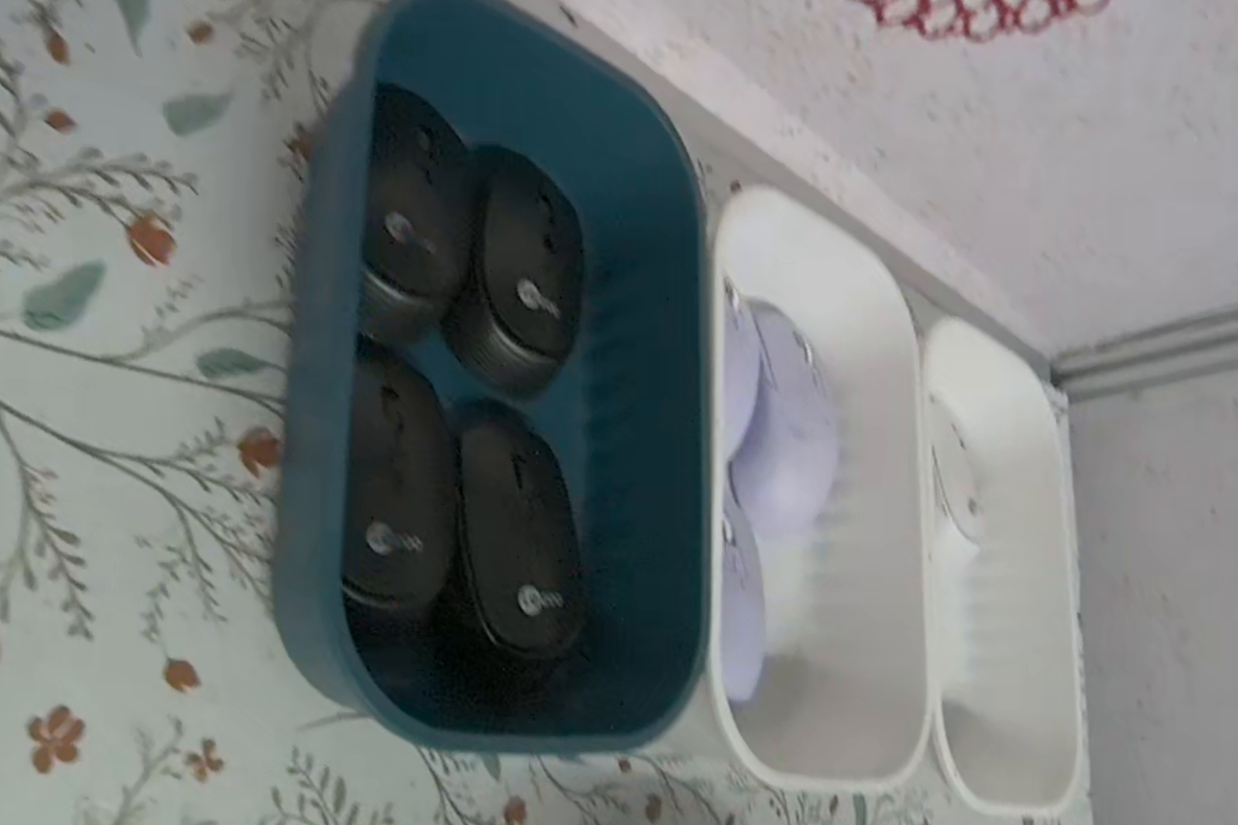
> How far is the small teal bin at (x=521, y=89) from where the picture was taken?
14.8 inches
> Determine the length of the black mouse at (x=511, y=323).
3.8 inches
